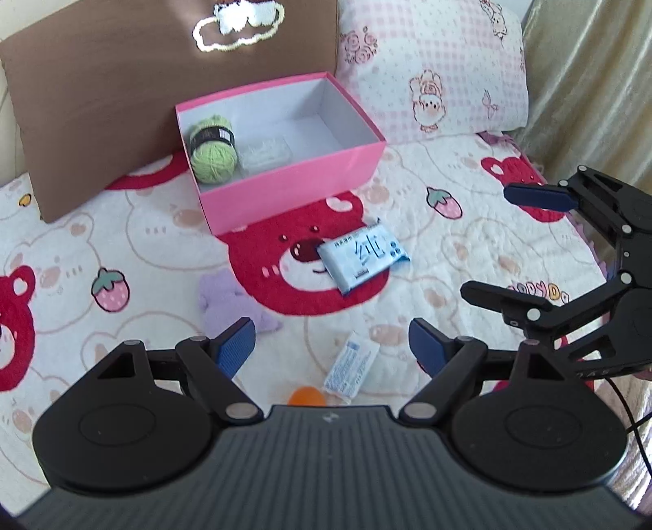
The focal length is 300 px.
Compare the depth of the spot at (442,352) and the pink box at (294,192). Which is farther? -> I'd go with the pink box at (294,192).
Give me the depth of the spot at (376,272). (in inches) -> Close to 17 in.
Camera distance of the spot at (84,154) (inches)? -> It's roughly 14 in from the lens.
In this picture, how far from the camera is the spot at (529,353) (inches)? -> Maybe 3 in.
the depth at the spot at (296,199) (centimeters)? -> The camera is 46 cm from the spot at (296,199).
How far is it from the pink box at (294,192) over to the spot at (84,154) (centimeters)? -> Looks like 37 cm.
